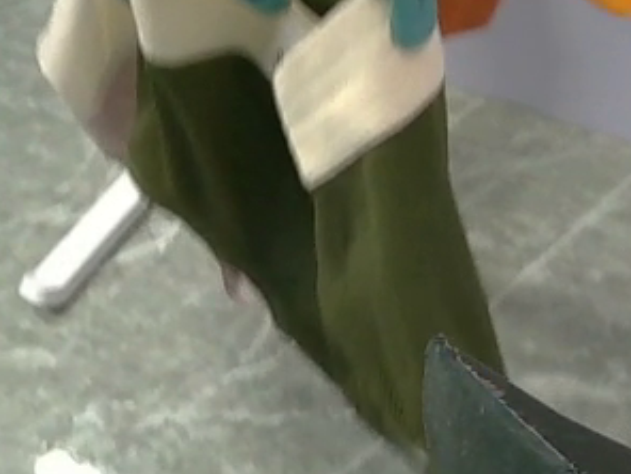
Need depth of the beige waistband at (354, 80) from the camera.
0.25 m
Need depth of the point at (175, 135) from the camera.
0.33 m
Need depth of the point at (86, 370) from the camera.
0.61 m
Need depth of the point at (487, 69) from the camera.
0.73 m
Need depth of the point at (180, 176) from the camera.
0.35 m
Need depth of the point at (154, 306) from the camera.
0.65 m
